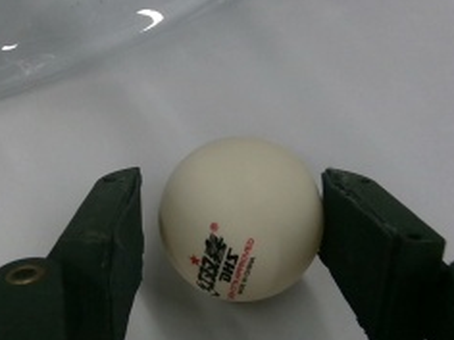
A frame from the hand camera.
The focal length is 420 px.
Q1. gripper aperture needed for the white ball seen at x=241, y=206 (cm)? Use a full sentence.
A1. The width across the white ball seen at x=241, y=206 works out to 3.3 centimetres.

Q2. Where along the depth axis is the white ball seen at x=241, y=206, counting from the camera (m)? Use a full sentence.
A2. From where the picture was taken, the white ball seen at x=241, y=206 is about 0.076 metres away.

